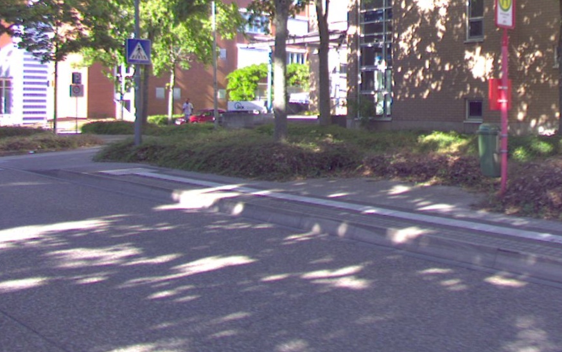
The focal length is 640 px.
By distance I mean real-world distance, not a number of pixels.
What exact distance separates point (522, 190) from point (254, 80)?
52.9m

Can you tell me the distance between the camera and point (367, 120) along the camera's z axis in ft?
75.4

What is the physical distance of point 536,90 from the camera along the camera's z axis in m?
18.7

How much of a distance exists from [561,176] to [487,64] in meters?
12.7

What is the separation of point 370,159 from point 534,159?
3.37 m

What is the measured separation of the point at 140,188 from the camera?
38.8 ft

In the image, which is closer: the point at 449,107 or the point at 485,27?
the point at 485,27

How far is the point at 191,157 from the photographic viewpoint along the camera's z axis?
14.1 m

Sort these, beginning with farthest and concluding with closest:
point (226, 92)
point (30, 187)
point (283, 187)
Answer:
point (226, 92)
point (30, 187)
point (283, 187)

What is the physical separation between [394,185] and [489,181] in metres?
1.52

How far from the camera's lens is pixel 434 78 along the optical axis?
835 inches

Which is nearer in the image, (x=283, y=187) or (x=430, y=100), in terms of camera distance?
(x=283, y=187)

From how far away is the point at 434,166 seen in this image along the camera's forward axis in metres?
11.0

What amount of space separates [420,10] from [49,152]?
12.4 m

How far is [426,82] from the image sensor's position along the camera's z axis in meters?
21.6

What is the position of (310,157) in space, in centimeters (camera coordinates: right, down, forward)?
(59, -35, 1241)

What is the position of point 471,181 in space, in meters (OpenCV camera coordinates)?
(3.11, 0.12, 10.22)

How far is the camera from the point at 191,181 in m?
11.6

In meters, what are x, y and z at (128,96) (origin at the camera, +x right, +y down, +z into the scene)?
(-12.05, -6.36, 54.50)

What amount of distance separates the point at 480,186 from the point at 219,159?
5.62 metres

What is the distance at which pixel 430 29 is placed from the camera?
2121 centimetres

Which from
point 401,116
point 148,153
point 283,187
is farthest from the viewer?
point 401,116

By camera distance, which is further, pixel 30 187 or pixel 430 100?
pixel 430 100
